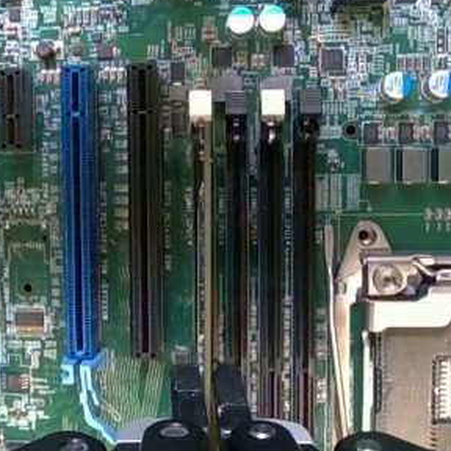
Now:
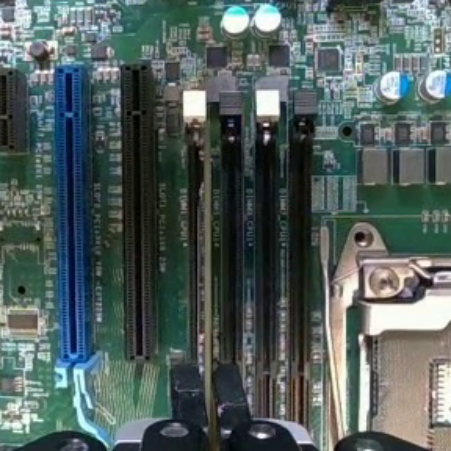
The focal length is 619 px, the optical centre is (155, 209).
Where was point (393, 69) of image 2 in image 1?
[397, 69]
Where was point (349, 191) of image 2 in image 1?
[353, 190]
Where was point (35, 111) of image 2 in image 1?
[41, 111]
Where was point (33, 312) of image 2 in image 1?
[39, 310]
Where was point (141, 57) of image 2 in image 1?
[147, 56]
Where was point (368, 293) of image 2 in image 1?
[372, 291]
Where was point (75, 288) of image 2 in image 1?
[82, 286]
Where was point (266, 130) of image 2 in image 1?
[271, 129]
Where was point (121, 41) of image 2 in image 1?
[127, 41]
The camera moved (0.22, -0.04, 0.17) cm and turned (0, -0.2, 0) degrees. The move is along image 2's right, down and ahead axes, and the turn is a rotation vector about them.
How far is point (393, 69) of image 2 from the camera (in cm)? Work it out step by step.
Match in image 1: (397, 69)
Lens distortion: small
Without the rotation = (397, 69) rotated by (0, 0.2, 0) degrees = (399, 69)
Parallax in x = 399 - 393 = 6 px, too small to triangulate
Estimated depth ~ 18.3 cm
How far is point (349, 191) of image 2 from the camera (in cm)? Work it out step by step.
Match in image 1: (353, 190)
Lens distortion: small
Without the rotation = (353, 190) rotated by (0, 0.2, 0) degrees = (355, 190)
Parallax in x = 355 - 349 = 6 px, too small to triangulate
Estimated depth ~ 18.6 cm
